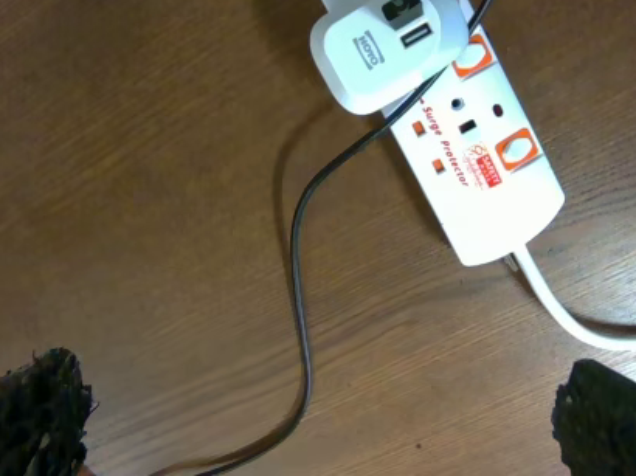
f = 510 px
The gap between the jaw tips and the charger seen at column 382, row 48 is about 16.7 centimeters.
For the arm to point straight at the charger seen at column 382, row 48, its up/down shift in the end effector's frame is 3.7 centimeters up.
